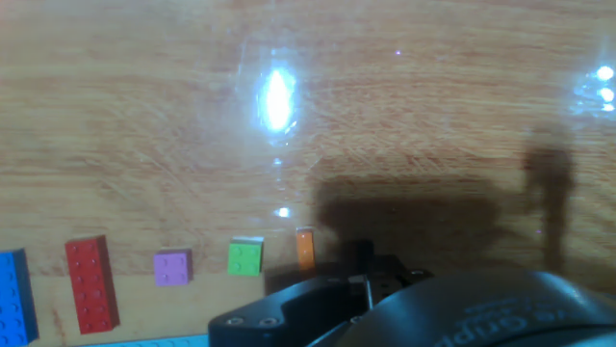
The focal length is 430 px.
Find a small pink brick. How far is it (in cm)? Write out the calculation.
Position in the image: (171, 259)
Endpoints: (154, 267), (192, 267)
Apparent size = 192 - 154 = 38 px
Physical size ≈ 1.8 cm
Distance = focal length * physical size / apparent size = 430 * 1.8 / 38 = 20.4 cm
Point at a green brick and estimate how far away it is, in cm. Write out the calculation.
Position in the image: (244, 251)
Endpoints: (243, 274), (246, 242)
Apparent size = sqrt((246 - 243)^2 + (274 - 242)^2) = 32 px
Physical size ≈ 1.7 cm
Distance = focal length * physical size / apparent size = 430 * 1.7 / 32 = 22.8 cm
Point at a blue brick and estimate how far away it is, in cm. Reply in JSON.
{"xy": [17, 316], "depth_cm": 21.8}
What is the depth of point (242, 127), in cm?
22.8
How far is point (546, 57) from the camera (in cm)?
23.1
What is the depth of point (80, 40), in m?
0.222
